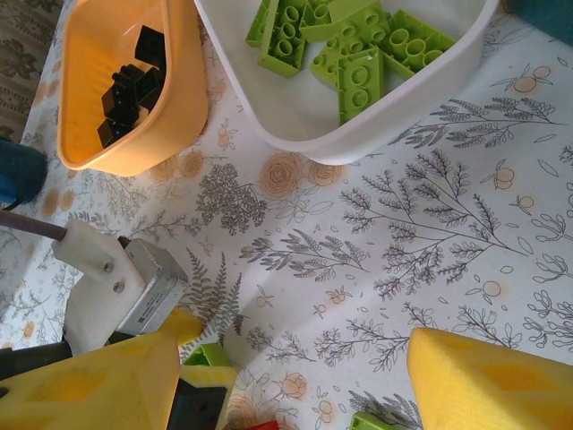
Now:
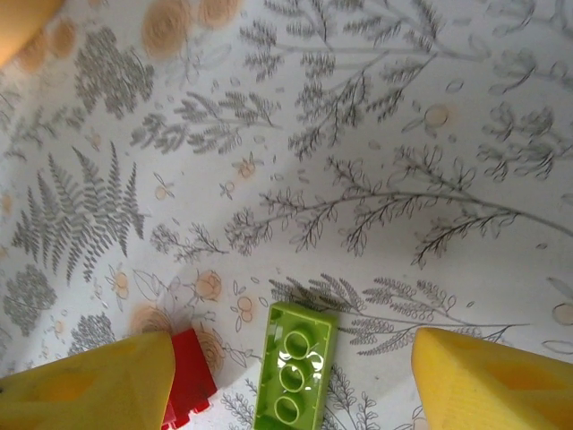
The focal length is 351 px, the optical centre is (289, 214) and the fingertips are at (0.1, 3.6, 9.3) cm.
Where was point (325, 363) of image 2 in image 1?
out of view
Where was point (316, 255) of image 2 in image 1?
[390, 377]
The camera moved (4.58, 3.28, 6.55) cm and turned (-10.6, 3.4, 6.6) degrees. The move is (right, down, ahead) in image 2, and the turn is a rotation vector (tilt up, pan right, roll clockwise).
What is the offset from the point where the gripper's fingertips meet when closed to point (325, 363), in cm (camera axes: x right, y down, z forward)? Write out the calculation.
Match in image 1: out of view, so can't triangulate
Depth by eye ≈ 15.2 cm
Right of the camera = (x − centre x) × depth ÷ focal length = (325 − 289) × 15.2 ÷ 351 = 1.6 cm
Down from the camera = (y − centre y) × depth ÷ focal length = (363 − 214) × 15.2 ÷ 351 = 6.5 cm
Offset = (right, down, depth) − fingertips = (1.6, 6.5, 15.2) − (0.1, 3.6, 9.3) = (1.5, 2.9, 5.9) cm
Between the fingers? no
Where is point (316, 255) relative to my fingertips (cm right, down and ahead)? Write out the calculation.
Match in image 1: (390, 377)
Lens distortion: small
Without the rotation = (390, 377) rotated by (10.6, -3.4, -6.6) degrees = (375, 292)
Parallax in x = 375 − 316 = 59 px
Pixels from centre = 375 − 289 = 86 px
Depth = (focal length × move right − pixels from centre × move ahead) ÷ parallax = (351 × 4.58 − 86 × 6.55) ÷ 59 = (1607.58 − 563.3) ÷ 59 = 1044.28 ÷ 59 = 17.7 cm
Right of the camera = (x − centre x) × depth ÷ focal length = (316 − 289) × 17.7 ÷ 351 = 1.4 cm
Down from the camera = (y − centre y) × depth ÷ focal length = (255 − 214) × 17.7 ÷ 351 = 2.1 cm
Offset = (right, down, depth) − fingertips = (1.4, 2.1, 17.7) − (0.1, 3.6, 9.3) = (1.3, -1.5, 8.4) cm
Between the fingers? no
